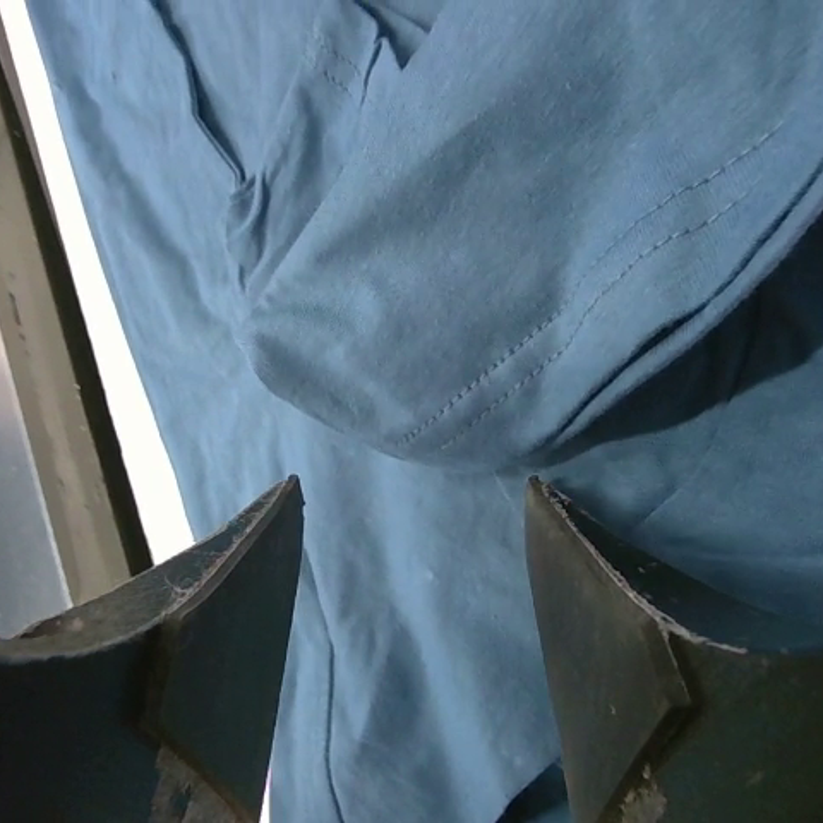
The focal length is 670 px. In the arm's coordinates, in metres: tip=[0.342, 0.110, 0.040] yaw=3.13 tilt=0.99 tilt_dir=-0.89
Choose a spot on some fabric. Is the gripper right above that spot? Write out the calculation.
Fabric: pixel (436, 252)
Spot straight below the gripper: (480, 484)
Error right in the picture ≈ 0.008 m (measured parallel to the ground, though from here the point appears left of the landing spot)
Error up in the picture ≈ 0.055 m
Picture right, in the arm's axes = (cos(yaw), sin(yaw)) = (cos(3.13), sin(3.13)) = (-1.000, 0.012)
Picture up, in the arm's axes = (-sin(yaw), cos(yaw)) = (-0.012, -1.000)
Move = error right · picture right + error up · picture up = 0.008 · (-1.000, 0.012) + 0.055 · (-0.012, -1.000) = (-0.009, -0.055) m
Target = tip + move = (0.342, 0.110) + (-0.009, -0.055) = (0.333, 0.055) m
Length of the move = √((-0.009)² + (-0.055)²) = 0.056 m
Lined up (within 0.02 m)? 0.056 ≥ 0.02, so no
